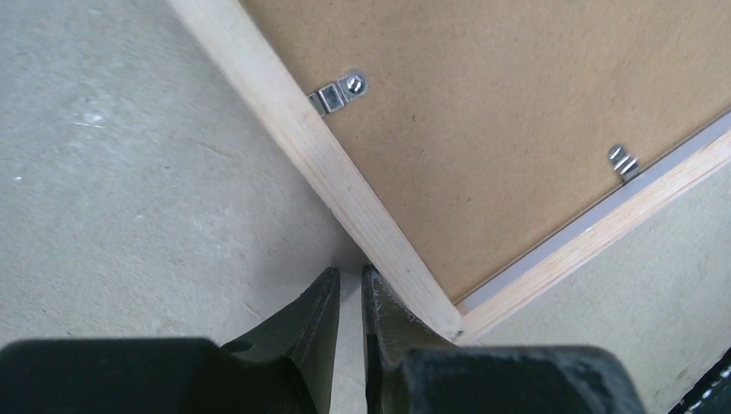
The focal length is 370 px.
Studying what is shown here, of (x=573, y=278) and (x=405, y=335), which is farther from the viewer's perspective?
(x=573, y=278)

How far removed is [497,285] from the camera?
0.556 ft

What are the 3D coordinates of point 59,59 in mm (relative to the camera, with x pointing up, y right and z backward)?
(44, -92, -108)

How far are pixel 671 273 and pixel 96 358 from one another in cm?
24.6

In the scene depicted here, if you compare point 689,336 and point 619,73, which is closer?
point 619,73

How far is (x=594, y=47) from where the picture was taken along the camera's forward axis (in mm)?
141

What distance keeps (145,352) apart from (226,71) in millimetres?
101

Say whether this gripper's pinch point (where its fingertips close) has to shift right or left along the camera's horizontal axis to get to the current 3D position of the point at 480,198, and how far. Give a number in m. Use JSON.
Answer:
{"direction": "right", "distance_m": 0.054}

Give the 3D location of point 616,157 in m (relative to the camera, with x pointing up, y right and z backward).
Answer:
(0.024, 0.109, -0.163)

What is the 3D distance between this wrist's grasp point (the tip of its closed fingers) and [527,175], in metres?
0.085

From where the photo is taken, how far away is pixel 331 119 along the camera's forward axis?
130mm

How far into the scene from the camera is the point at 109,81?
0.112 metres

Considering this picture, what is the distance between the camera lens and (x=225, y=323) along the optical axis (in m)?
0.147

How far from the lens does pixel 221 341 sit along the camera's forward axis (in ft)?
0.491

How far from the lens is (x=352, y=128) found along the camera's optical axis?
0.437 ft

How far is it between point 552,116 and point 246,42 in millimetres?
117

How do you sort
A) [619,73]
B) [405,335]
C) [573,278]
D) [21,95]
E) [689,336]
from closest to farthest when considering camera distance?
[405,335] → [21,95] → [619,73] → [573,278] → [689,336]

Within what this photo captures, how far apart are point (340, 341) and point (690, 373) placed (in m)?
0.226

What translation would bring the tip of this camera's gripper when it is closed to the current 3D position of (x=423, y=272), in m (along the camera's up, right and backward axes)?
(-0.001, 0.030, -0.008)

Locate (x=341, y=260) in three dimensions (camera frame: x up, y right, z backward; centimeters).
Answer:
(-2.0, -1.2, -15.0)

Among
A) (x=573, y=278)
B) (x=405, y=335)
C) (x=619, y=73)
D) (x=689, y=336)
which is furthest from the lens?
(x=689, y=336)

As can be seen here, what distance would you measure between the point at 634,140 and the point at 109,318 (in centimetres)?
22.7

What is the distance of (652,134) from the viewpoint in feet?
0.533

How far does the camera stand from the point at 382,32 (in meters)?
0.124

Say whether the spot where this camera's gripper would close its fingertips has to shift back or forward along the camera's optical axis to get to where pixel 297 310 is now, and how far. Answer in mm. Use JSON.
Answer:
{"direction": "back", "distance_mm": 52}

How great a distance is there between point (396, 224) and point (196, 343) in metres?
0.118

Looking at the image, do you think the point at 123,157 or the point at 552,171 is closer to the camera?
the point at 123,157
